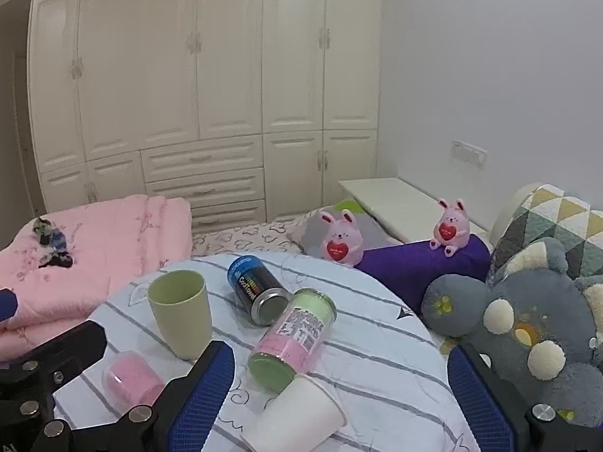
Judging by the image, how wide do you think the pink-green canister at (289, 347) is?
6.3 cm, roughly.
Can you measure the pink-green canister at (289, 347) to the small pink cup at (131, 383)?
Estimated: 18.5 cm.
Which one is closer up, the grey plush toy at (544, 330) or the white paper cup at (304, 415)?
the white paper cup
